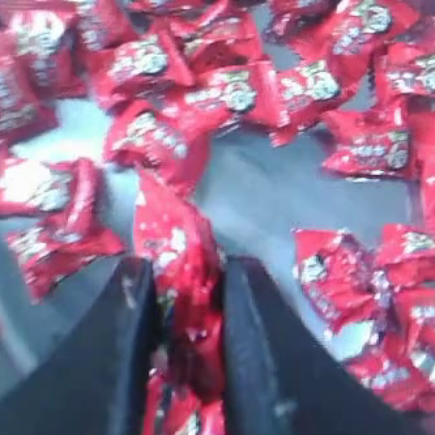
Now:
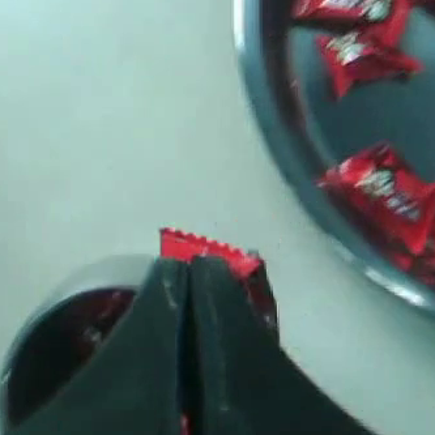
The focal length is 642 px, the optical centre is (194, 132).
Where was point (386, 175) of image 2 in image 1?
hidden
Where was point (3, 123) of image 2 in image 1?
out of view
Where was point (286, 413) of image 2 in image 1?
on the gripper
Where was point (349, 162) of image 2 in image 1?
hidden
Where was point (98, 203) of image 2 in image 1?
out of view
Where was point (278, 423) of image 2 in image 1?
on the gripper
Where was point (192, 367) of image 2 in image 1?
on the gripper
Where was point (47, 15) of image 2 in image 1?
out of view
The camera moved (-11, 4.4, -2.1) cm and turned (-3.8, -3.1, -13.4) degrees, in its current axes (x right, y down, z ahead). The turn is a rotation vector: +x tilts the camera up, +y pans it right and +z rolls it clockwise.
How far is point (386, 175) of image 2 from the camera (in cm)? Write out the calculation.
In image 1: hidden, so can't triangulate
Estimated depth ≈ 24.9 cm
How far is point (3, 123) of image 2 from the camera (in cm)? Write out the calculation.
In image 1: out of view, so can't triangulate
Estimated depth ≈ 27.2 cm
